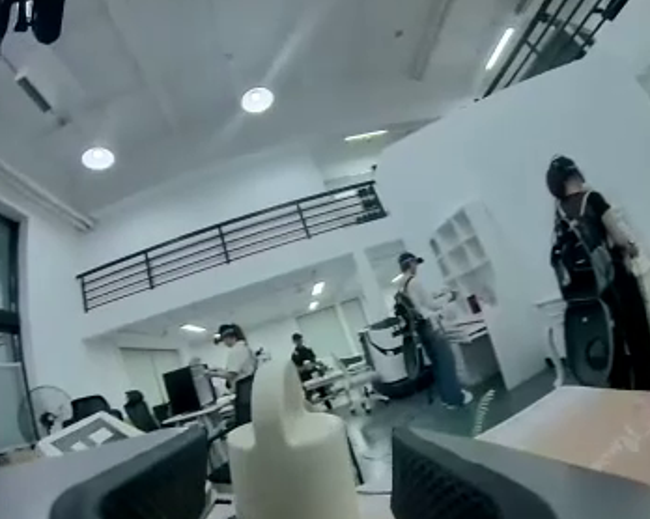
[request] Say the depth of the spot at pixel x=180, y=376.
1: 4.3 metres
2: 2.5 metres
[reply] 2: 2.5 metres
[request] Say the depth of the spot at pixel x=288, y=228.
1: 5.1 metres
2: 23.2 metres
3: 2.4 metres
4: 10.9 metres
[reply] 1: 5.1 metres
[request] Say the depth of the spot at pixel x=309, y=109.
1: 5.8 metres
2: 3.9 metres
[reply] 1: 5.8 metres
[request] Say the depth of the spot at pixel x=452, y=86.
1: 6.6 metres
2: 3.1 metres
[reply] 1: 6.6 metres
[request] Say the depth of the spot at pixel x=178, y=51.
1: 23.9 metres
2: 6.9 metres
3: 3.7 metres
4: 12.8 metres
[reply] 3: 3.7 metres
